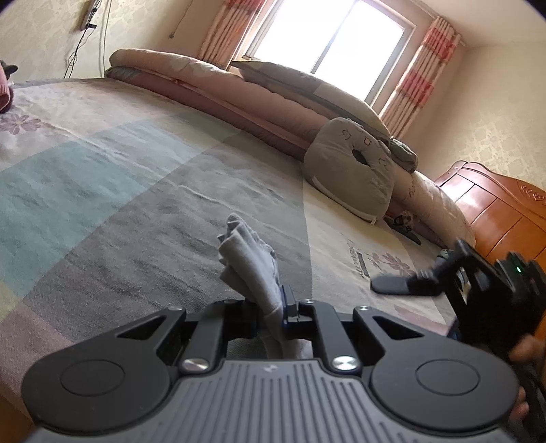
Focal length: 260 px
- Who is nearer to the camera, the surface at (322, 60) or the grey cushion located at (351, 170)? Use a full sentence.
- Of the grey cushion located at (351, 170) and the surface at (322, 60), the one nearer the lens is the grey cushion located at (351, 170).
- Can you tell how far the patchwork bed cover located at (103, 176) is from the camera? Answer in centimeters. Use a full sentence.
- The patchwork bed cover located at (103, 176) is at a depth of 26.8 cm.
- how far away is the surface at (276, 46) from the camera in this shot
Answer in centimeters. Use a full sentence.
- The camera is separated from the surface at (276, 46) by 217.7 cm.
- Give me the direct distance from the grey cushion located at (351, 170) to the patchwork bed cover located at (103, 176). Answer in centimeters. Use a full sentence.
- A straight line from the grey cushion located at (351, 170) to the patchwork bed cover located at (103, 176) would be 62.6 cm long.
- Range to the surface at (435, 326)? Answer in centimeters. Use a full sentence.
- Seen from the camera, the surface at (435, 326) lies at a depth of 37.4 cm.
